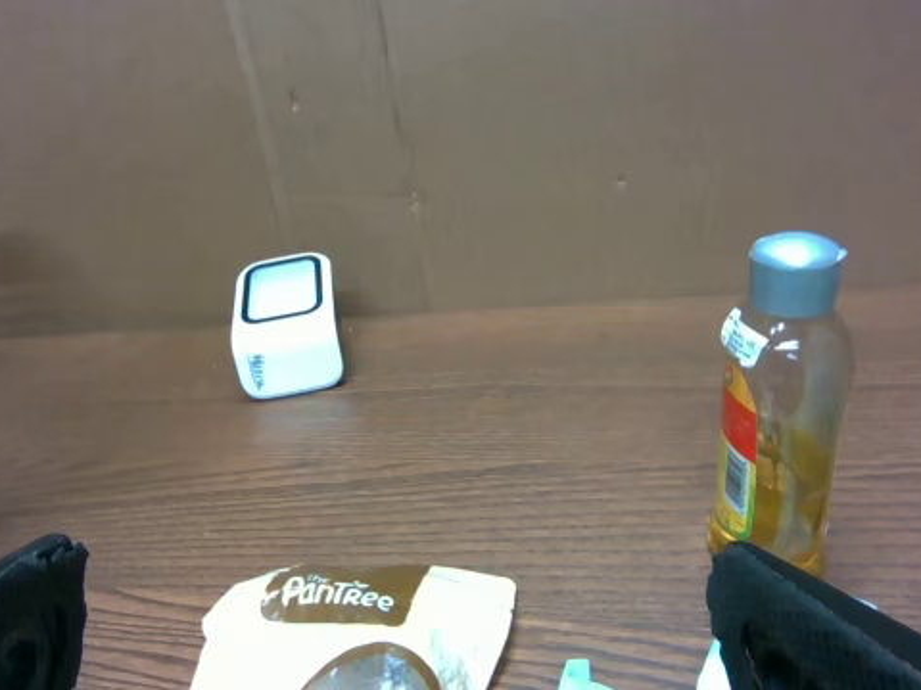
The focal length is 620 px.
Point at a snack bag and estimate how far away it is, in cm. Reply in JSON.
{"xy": [400, 625], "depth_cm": 26.4}
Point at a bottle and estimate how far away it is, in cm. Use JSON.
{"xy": [783, 332], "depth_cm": 24.0}
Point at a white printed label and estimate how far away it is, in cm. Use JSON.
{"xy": [745, 342], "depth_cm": 25.0}
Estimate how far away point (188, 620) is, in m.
0.332
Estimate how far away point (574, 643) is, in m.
0.283
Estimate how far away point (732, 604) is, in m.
0.089
